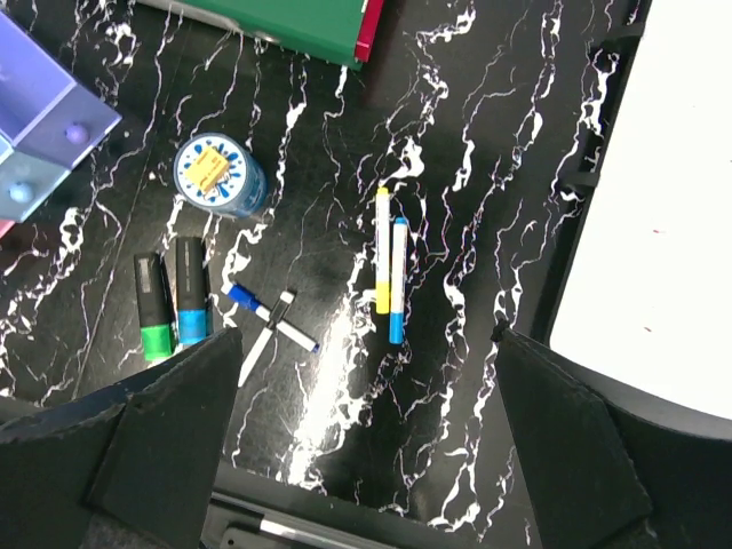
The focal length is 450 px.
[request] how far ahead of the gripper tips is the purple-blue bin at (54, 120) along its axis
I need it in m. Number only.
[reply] 0.267
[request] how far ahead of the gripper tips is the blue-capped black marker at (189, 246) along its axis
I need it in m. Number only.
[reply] 0.228
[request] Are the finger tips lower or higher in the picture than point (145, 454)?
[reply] Higher
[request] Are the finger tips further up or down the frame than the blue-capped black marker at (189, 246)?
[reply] Down
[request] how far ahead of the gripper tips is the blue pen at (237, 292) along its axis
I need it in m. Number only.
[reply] 0.192
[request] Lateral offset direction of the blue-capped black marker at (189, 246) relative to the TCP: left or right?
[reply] left
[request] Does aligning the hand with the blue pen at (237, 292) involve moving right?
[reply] Nope
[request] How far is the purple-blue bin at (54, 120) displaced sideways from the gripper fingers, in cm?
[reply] 26.8 left
